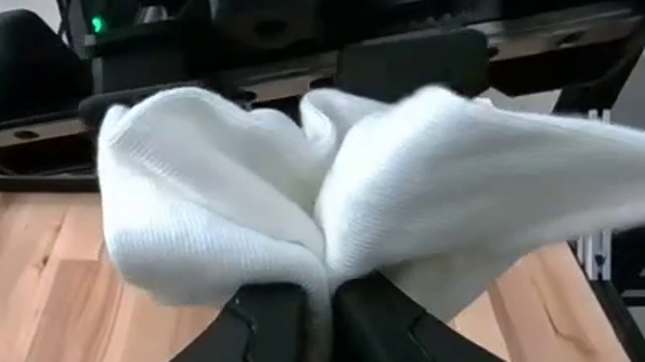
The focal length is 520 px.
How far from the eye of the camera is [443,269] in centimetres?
10.3

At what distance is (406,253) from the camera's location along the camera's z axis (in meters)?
0.094

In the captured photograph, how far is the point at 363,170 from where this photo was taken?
3.49 inches

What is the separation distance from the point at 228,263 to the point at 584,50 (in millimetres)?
116

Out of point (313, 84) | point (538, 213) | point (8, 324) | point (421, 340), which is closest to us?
point (421, 340)

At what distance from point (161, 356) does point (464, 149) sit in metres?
0.380

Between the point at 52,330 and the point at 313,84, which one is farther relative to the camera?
the point at 52,330

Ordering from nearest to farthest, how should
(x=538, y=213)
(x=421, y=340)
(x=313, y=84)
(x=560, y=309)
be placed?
1. (x=421, y=340)
2. (x=538, y=213)
3. (x=313, y=84)
4. (x=560, y=309)

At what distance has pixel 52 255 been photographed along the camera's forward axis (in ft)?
1.547

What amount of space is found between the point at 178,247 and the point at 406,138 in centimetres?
4.2

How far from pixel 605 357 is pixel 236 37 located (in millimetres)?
438

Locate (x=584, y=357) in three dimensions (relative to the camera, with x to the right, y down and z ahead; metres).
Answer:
(0.209, 0.143, 0.439)

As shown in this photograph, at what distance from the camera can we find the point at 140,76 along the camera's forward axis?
0.413 feet

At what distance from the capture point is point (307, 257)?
8.4cm

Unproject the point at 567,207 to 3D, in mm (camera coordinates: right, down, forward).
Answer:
(44, 5, 101)

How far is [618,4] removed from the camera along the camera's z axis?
0.422 ft

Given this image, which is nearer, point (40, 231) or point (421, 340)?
point (421, 340)

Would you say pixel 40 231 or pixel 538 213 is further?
pixel 40 231

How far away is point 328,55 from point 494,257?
0.208ft

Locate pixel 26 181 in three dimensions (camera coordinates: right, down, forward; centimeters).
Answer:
(-32.5, 0.1, 53.6)

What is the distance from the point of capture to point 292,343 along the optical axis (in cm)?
6.6

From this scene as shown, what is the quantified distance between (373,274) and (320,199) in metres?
0.016

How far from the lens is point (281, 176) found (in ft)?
0.303
